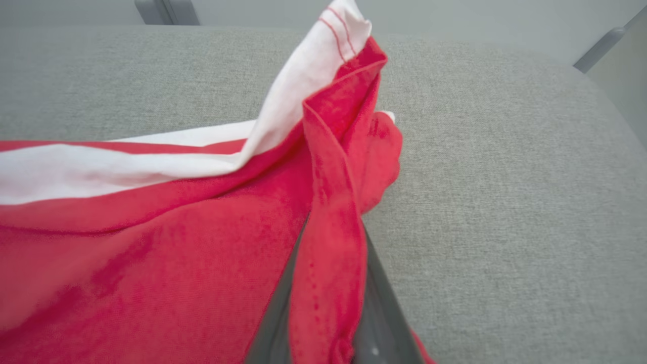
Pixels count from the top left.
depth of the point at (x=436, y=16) 49.6 cm.
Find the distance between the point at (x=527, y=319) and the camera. 12.3 cm.
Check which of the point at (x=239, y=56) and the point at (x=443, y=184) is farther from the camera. The point at (x=239, y=56).
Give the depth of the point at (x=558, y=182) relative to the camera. 16.4 cm.
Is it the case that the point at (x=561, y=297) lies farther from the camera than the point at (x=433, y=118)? No.
